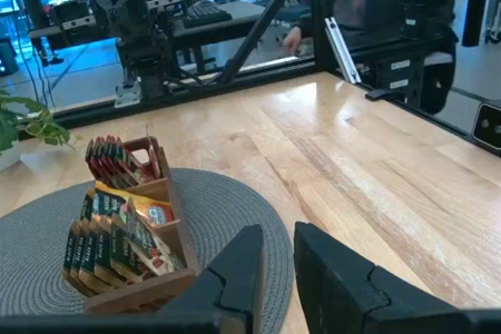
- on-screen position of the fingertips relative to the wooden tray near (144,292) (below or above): Above
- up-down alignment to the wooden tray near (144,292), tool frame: Down 3.8 inches
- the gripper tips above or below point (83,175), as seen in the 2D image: Below
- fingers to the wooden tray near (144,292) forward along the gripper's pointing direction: 3.7 inches
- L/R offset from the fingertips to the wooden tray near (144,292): Left 2.9 inches
